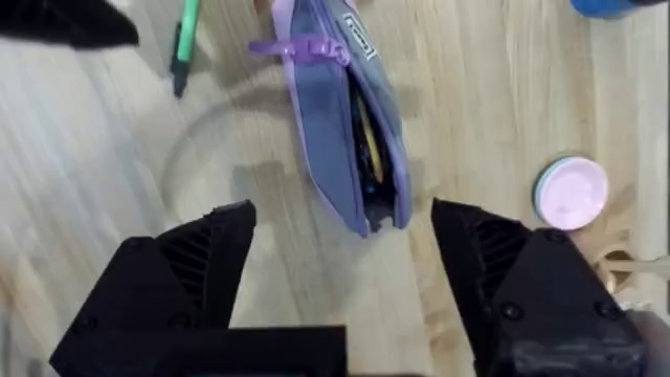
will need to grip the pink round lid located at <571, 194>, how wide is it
8.5 cm
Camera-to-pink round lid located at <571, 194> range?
42.0 cm
